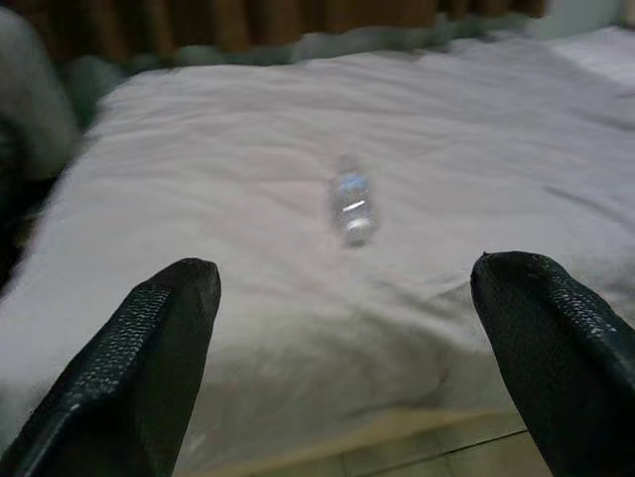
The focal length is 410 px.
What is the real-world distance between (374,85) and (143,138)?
0.58m

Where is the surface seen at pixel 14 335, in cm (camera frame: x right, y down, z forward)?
(-35.4, 11.4, 45.8)

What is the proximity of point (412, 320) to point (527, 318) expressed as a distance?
42.9 centimetres

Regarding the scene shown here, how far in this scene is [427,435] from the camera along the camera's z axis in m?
0.82

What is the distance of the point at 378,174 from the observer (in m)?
0.71

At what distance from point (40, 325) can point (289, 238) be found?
32.0 centimetres

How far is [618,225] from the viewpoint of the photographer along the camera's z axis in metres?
0.56

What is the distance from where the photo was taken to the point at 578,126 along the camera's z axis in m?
0.83

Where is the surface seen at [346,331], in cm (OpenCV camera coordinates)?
(3.2, 11.3, 48.2)

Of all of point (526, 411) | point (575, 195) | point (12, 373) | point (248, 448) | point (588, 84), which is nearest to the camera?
point (526, 411)

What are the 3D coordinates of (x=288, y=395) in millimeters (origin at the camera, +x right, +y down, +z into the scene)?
(-39, 190, 480)

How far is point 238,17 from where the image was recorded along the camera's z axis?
102.7 cm

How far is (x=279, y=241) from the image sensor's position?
55.8 centimetres

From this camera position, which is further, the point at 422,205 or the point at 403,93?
the point at 403,93

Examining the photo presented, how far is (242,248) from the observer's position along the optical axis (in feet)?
1.80

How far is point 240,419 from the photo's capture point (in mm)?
475

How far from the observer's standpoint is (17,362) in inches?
16.92

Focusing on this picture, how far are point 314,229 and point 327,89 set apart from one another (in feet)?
1.86

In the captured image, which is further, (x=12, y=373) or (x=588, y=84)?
(x=588, y=84)

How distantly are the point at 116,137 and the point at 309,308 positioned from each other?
65.9 centimetres

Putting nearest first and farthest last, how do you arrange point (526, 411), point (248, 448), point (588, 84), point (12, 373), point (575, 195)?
point (526, 411), point (12, 373), point (248, 448), point (575, 195), point (588, 84)

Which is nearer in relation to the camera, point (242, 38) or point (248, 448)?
point (248, 448)

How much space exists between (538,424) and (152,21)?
116.2 cm
